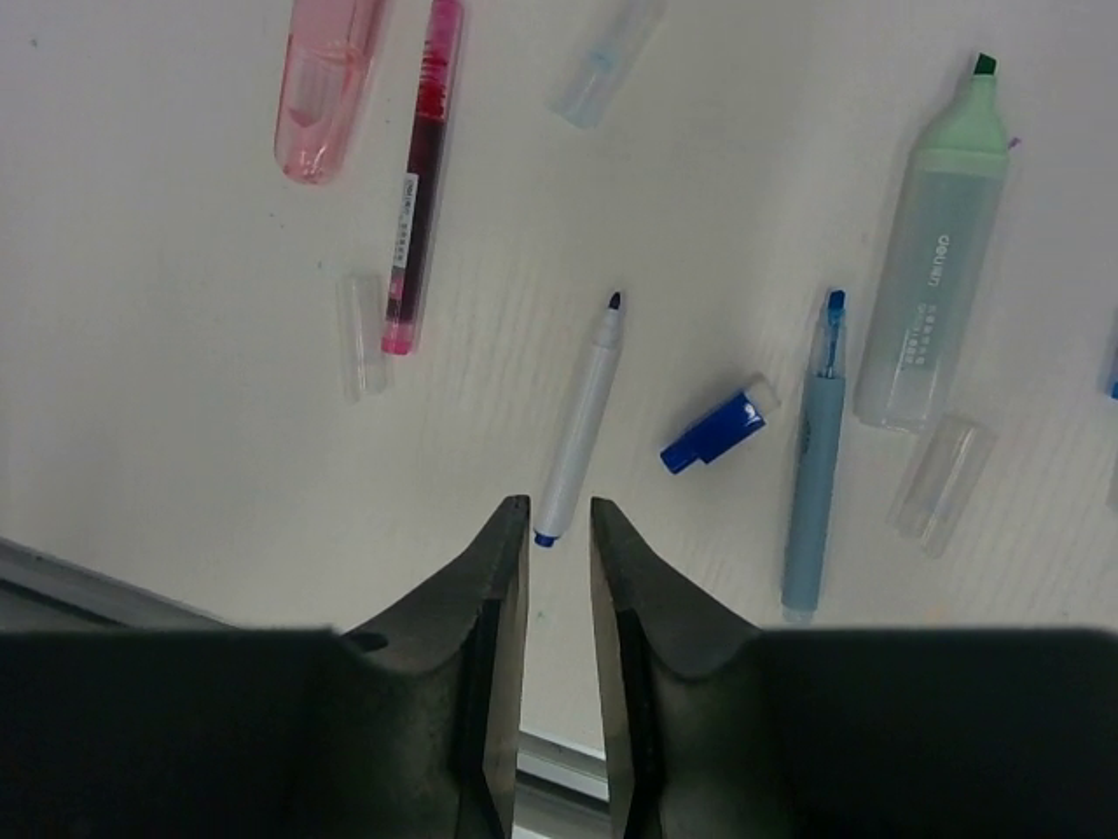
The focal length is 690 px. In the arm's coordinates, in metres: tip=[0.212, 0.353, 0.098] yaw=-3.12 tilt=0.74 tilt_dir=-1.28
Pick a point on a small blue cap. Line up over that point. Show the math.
Small blue cap: pixel (736, 420)
Spot straight below the gripper: (619, 446)
Gap right in the picture ≈ 0.037 m
Gap up in the picture ≈ 0.011 m
Picture right, in the arm's axes = (cos(yaw), sin(yaw)) = (cos(-3.12), sin(-3.12)) = (-1.000, -0.022)
Picture up, in the arm's axes = (-sin(yaw), cos(yaw)) = (0.022, -1.000)
Move = gap right × picture right + gap up × picture up = 0.037 × (-1.000, -0.022) + 0.011 × (0.022, -1.000) = (-0.037, -0.012) m
Goal = tip + move = (0.212, 0.353) + (-0.037, -0.012) = (0.175, 0.341) m
Length of the move = √((-0.037)² + (-0.012)²) = 0.039 m
Lined up already (within 0.02 m)? 0.039 ≥ 0.02, so no
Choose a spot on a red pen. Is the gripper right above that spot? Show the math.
Red pen: pixel (444, 30)
Spot straight below the gripper: (619, 446)
Gap right in the picture ≈ -0.052 m
Gap up in the picture ≈ 0.130 m
Picture right, in the arm's axes = (cos(yaw), sin(yaw)) = (cos(-3.12), sin(-3.12)) = (-1.000, -0.022)
Picture up, in the arm's axes = (-sin(yaw), cos(yaw)) = (0.022, -1.000)
Move = gap right × picture right + gap up × picture up = -0.052 × (-1.000, -0.022) + 0.130 × (0.022, -1.000) = (0.055, -0.129) m
Goal = tip + move = (0.212, 0.353) + (0.055, -0.129) = (0.267, 0.224) m
Length of the move = √(0.055² + (-0.129)²) = 0.140 m
Lined up (within 0.02 m)? 0.140 ≥ 0.02, so no
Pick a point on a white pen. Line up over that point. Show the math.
White pen: pixel (584, 420)
Spot straight below the gripper: (619, 446)
Gap right in the picture ≈ -0.012 m
Gap up in the picture ≈ 0.008 m
Picture right, in the arm's axes = (cos(yaw), sin(yaw)) = (cos(-3.12), sin(-3.12)) = (-1.000, -0.022)
Picture up, in the arm's axes = (-sin(yaw), cos(yaw)) = (0.022, -1.000)
Move = gap right × picture right + gap up × picture up = -0.012 × (-1.000, -0.022) + 0.008 × (0.022, -1.000) = (0.012, -0.008) m
Goal = tip + move = (0.212, 0.353) + (0.012, -0.008) = (0.224, 0.345) m
Length of the move = √(0.012² + (-0.008)²) = 0.014 m
Lined up already (within 0.02 m)? 0.014 < 0.02, so yes
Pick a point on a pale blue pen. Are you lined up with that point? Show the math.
Pale blue pen: pixel (825, 388)
Spot straight below the gripper: (619, 446)
Gap right in the picture ≈ 0.063 m
Gap up in the picture ≈ 0.021 m
Picture right, in the arm's axes = (cos(yaw), sin(yaw)) = (cos(-3.12), sin(-3.12)) = (-1.000, -0.022)
Picture up, in the arm's axes = (-sin(yaw), cos(yaw)) = (0.022, -1.000)
Move = gap right × picture right + gap up × picture up = 0.063 × (-1.000, -0.022) + 0.021 × (0.022, -1.000) = (-0.063, -0.022) m
Goal = tip + move = (0.212, 0.353) + (-0.063, -0.022) = (0.149, 0.331) m
Length of the move = √((-0.063)² + (-0.022)²) = 0.067 m
Lined up (within 0.02 m)? 0.067 ≥ 0.02, so no
